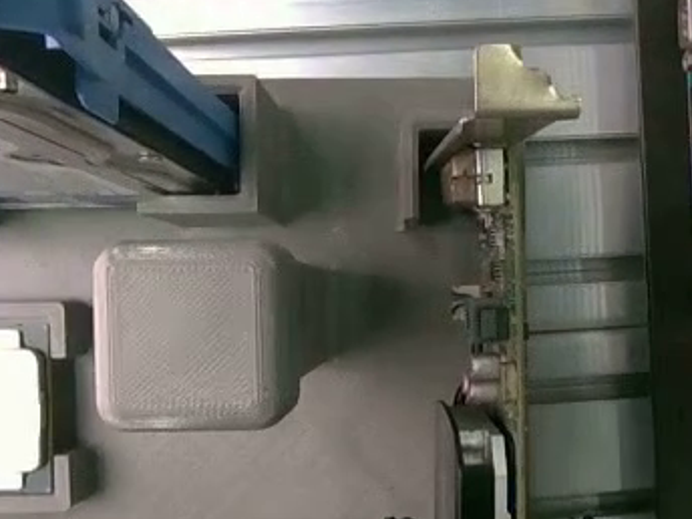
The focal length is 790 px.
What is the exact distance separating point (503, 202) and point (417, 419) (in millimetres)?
104

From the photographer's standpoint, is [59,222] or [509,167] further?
[59,222]

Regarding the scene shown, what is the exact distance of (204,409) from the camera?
0.396 ft

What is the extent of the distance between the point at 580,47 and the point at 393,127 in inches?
2.68

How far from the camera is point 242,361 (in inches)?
4.73

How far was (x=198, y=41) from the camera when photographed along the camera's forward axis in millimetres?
275

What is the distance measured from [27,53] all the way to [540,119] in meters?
0.083

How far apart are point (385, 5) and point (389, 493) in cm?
16.1

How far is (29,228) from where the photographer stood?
0.887 feet

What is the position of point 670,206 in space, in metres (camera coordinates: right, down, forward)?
(0.102, -0.017, 0.238)

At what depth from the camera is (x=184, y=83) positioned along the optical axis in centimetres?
18.6

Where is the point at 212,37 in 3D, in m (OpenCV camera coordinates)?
(-0.043, -0.073, 0.275)

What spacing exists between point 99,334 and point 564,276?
17.3 centimetres

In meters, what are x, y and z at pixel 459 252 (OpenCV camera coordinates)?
(0.037, -0.002, 0.257)

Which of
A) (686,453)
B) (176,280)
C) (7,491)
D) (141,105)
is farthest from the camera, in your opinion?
(7,491)

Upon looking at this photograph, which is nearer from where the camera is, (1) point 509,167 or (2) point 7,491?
(1) point 509,167

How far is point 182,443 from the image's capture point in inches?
10.38

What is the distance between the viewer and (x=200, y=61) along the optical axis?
10.82 inches

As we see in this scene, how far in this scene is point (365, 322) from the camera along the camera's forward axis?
0.853 feet

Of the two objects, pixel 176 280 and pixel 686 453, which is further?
pixel 686 453

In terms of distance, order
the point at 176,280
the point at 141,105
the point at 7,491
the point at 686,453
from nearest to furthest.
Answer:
1. the point at 176,280
2. the point at 141,105
3. the point at 686,453
4. the point at 7,491

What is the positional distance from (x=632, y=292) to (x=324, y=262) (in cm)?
10.2

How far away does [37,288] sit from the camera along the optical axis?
270 mm
